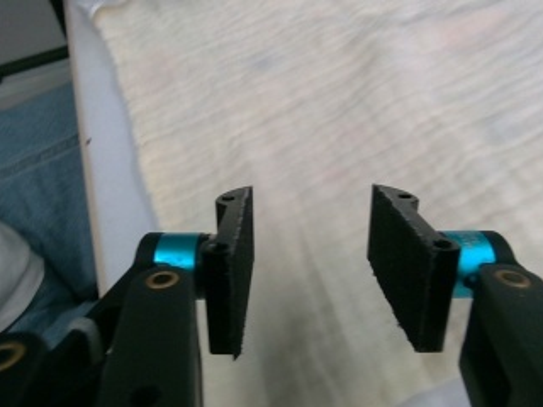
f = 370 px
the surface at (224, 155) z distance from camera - 0.17 m.
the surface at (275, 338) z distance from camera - 0.13 m.
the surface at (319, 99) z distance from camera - 0.18 m.
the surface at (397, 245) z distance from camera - 0.08 m.
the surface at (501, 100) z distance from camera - 0.17 m.
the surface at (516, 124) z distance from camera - 0.16 m.
